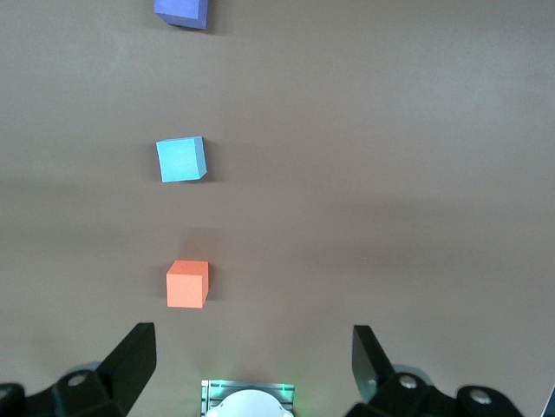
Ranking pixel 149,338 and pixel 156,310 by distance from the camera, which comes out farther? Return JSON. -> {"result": "pixel 156,310"}
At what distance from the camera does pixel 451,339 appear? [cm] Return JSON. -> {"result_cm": 68.3}
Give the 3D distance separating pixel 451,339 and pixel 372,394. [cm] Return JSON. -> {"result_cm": 68.0}
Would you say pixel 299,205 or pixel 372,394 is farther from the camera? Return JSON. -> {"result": "pixel 299,205"}
